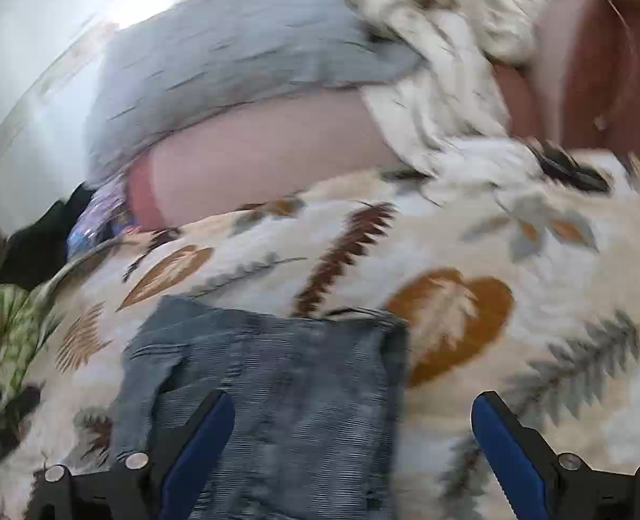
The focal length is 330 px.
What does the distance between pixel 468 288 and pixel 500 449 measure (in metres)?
0.221

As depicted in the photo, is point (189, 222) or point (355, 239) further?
point (189, 222)

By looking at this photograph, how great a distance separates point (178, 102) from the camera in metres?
0.484

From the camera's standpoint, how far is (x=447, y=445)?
0.577 feet

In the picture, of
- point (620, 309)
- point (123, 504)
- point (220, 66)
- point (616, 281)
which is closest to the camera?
point (123, 504)

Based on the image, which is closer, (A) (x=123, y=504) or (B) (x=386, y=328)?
(A) (x=123, y=504)

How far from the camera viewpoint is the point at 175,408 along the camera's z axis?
180 mm

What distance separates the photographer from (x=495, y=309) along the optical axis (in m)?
0.248

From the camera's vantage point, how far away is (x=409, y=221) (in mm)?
389

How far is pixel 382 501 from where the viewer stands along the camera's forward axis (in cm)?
12.9

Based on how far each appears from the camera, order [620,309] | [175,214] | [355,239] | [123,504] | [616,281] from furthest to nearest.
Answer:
[175,214] → [355,239] → [616,281] → [620,309] → [123,504]

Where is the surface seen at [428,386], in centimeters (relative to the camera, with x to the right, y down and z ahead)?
(7.9, 9.1, 21.7)

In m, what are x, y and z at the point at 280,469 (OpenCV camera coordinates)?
(-0.024, 0.113, 0.152)

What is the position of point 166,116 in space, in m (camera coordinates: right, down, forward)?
(-0.277, -0.262, 0.502)

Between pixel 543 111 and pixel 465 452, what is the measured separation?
0.602 metres

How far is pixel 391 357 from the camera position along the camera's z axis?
213 mm

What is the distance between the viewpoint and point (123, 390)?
0.709 feet

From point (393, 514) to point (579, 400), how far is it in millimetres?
152

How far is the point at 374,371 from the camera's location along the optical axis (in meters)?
0.200

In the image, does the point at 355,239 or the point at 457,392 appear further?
the point at 355,239

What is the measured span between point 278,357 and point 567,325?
232 millimetres

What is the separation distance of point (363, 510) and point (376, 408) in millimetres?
65
